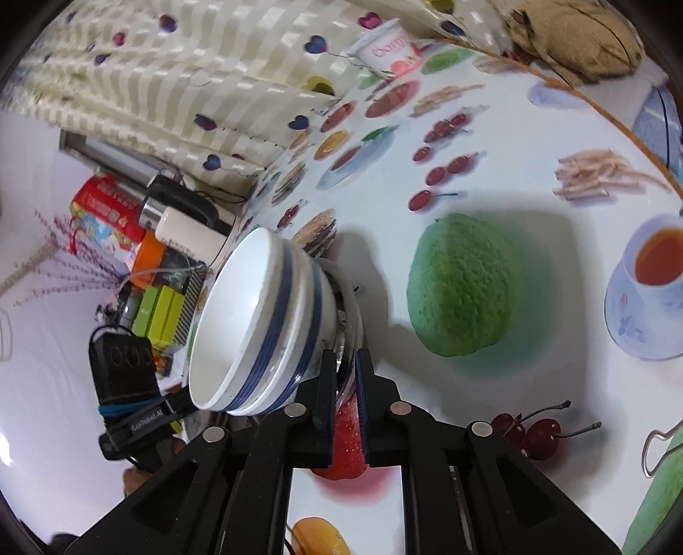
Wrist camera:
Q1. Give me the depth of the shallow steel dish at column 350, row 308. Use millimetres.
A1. Approximately 138 mm

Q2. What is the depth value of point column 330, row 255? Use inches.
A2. Approximately 9.6 in

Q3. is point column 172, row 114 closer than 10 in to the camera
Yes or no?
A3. No

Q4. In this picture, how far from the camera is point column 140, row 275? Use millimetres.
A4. Approximately 633 mm

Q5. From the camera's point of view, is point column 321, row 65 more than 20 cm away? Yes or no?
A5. Yes

